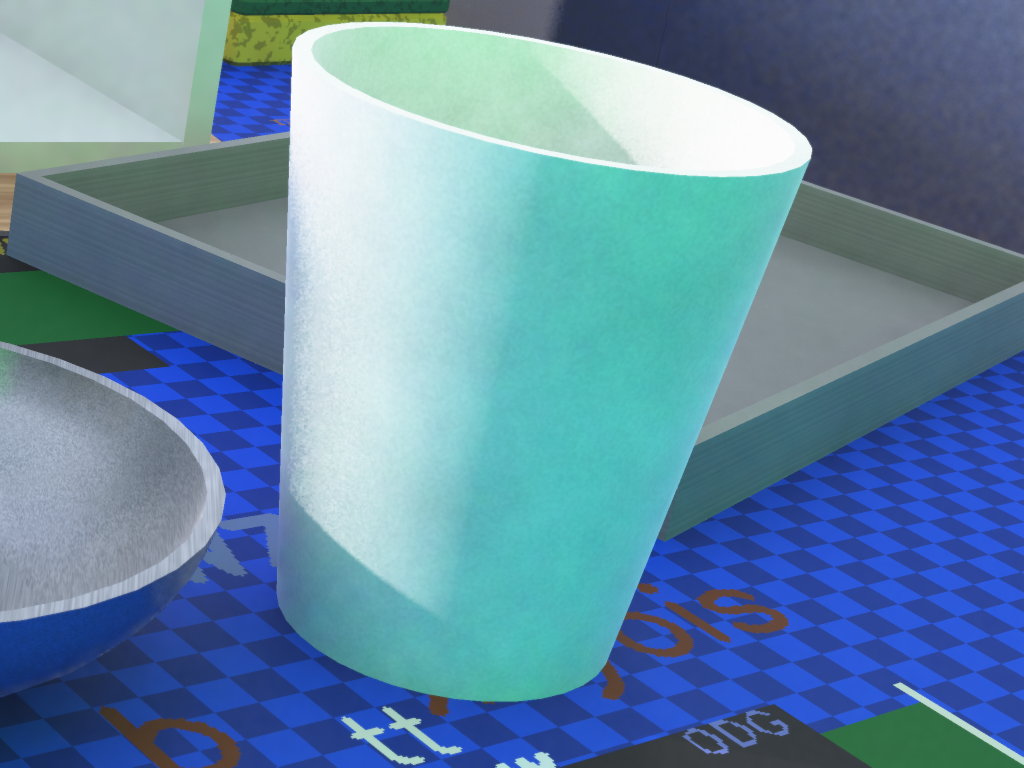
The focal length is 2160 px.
- Which one is more in the foreground, the spot at pixel 926,1 or the cup at 501,341?
A) the cup at 501,341
B) the spot at pixel 926,1
- A)
- Guess how far the spot at pixel 773,475 is from the lens.
A) 0.49 m
B) 2.19 m
C) 1.04 m
- A)
- Does the gap between the lens and the spot at pixel 838,263 exceed 0.3 m?
A) Yes
B) No
- A)
- Compared to the spot at pixel 773,436, how much farther from the lens is the spot at pixel 147,55?
A) 0.25 m
B) 0.67 m
C) 0.41 m
D) 0.15 m
- D)
- Give me the range from the camera to the spot at pixel 149,386.
A) 0.28 m
B) 0.47 m
- B)
- Camera distance of the spot at pixel 945,577?
A) 0.28 m
B) 0.46 m
C) 0.75 m
D) 1.23 m
- B)
- Not the pixel distance, the real one: how far is the spot at pixel 926,1 from the cup at 501,341?
A) 0.59 m
B) 0.97 m
C) 1.58 m
- A)
